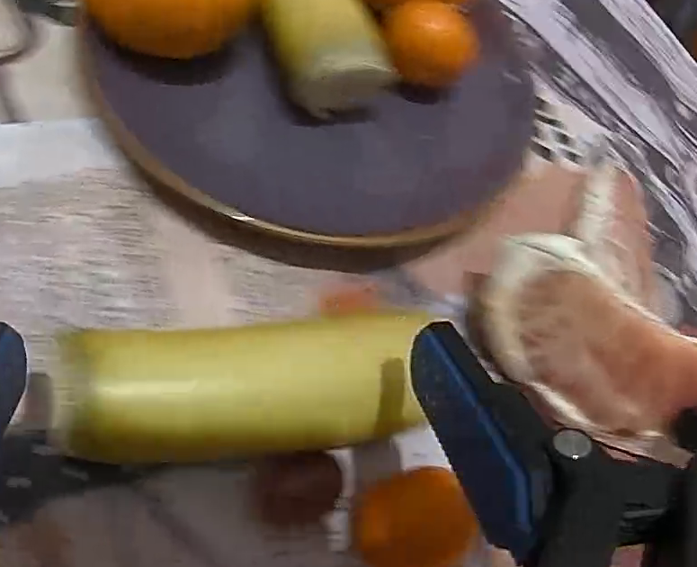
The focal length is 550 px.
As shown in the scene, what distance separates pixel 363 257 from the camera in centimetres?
18.9

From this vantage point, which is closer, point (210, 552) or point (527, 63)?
point (210, 552)

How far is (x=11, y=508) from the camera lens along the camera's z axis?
12.0cm

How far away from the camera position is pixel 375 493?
0.456 feet

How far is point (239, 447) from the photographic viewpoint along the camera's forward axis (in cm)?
13.3

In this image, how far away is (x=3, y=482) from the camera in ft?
0.400

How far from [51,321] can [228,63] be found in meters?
0.118

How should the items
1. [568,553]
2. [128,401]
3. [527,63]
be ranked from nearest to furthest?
[568,553] < [128,401] < [527,63]

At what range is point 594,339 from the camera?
16.1 cm

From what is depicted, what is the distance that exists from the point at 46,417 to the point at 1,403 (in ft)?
0.165

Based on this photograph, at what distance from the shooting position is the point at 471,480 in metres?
0.093

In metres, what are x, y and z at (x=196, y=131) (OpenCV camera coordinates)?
(-0.051, -0.052, 0.179)

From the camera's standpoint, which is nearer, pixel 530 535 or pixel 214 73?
pixel 530 535

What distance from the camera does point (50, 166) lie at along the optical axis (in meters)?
0.156

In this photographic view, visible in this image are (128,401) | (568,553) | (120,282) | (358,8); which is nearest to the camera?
(568,553)

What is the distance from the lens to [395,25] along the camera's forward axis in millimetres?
198

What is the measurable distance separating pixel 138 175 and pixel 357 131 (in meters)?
0.084

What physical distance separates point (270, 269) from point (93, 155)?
6.9cm

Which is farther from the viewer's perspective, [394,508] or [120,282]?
[120,282]

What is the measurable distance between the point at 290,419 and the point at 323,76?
0.362ft

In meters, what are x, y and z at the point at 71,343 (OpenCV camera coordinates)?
(-0.066, 0.017, 0.123)

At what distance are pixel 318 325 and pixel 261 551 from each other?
66 mm

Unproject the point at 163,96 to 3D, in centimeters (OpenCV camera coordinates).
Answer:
(-6.5, -6.6, 17.9)
